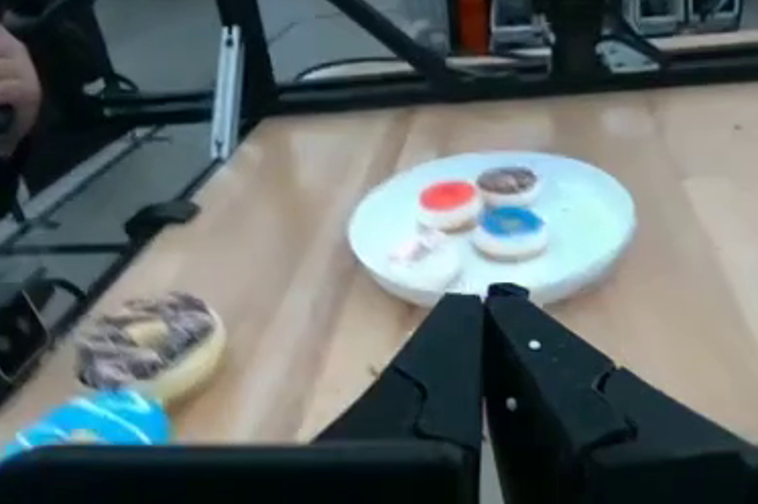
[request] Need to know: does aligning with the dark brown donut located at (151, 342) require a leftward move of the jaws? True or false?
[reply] true
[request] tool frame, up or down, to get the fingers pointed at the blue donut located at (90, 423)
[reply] down
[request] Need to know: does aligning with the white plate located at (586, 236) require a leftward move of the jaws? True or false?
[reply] false
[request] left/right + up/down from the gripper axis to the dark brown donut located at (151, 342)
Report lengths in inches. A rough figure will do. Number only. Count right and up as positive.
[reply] (-6, -6)
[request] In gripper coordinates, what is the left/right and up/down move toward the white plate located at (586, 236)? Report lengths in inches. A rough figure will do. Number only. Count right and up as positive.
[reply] (4, -5)
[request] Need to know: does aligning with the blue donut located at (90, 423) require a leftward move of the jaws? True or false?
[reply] true
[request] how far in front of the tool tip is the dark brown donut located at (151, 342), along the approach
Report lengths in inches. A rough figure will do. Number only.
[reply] 9
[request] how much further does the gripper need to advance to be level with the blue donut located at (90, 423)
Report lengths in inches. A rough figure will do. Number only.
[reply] 6
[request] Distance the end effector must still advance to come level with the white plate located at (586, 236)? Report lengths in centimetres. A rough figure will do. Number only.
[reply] 29
